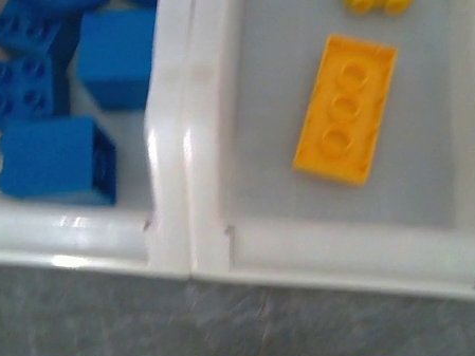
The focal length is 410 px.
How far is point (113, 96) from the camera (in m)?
0.188
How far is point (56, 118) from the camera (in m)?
0.189
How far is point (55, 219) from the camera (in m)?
0.152
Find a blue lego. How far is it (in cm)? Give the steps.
Location: (116, 37)
Opposite edges: (110, 109), (119, 10)
Span in the image = √((119 - 110)² + (109 - 10)²) = 99 px
Actual span ≈ 4.3 cm
Distance = focal length · actual span / span in the image = 410 · 4.3 / 99 = 17.8 cm
